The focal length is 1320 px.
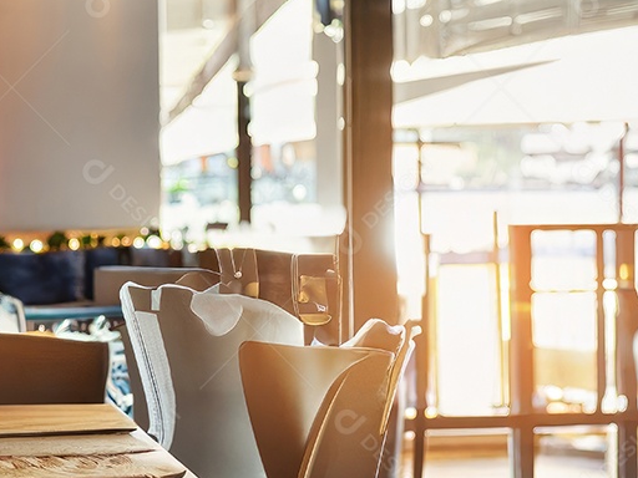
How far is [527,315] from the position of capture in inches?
193

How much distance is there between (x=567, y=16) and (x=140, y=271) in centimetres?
415

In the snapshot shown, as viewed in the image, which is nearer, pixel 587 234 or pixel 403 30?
pixel 587 234

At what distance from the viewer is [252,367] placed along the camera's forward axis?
206cm

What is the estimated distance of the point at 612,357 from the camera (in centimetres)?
536

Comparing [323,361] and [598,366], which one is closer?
[323,361]

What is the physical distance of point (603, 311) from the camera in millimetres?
4840

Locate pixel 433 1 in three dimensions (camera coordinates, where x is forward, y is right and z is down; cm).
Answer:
(676, 57, -119)

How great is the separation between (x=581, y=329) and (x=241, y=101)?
228 cm

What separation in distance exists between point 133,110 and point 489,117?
8.73 feet

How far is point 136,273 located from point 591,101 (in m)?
4.32

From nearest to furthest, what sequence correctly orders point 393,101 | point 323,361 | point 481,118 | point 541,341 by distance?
point 323,361 → point 393,101 → point 541,341 → point 481,118

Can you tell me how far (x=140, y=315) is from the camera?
3.15 m

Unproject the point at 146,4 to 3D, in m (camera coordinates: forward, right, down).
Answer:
(8.86, -1.15, -1.56)

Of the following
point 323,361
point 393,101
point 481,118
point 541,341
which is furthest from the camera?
point 481,118

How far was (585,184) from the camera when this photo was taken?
6.94 m

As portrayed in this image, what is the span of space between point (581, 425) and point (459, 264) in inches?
90.7

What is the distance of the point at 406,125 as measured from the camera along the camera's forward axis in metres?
7.28

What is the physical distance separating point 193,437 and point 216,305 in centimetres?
33

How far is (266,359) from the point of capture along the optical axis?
204cm

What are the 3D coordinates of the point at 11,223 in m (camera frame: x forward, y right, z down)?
(8.67, -2.03, -0.10)

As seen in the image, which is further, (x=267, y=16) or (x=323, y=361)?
(x=267, y=16)

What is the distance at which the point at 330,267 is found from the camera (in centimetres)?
317
